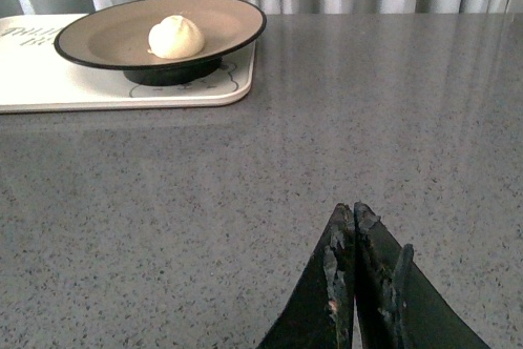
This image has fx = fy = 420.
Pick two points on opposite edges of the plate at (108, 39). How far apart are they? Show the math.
True size ≈ 20.8 cm
Opposite edges: (55, 50), (260, 33)
Size in pixels = √((260 - 55)² + (50 - 33)²) = 206 px
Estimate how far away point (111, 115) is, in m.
0.407
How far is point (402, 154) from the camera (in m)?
0.353
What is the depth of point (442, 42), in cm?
57.6
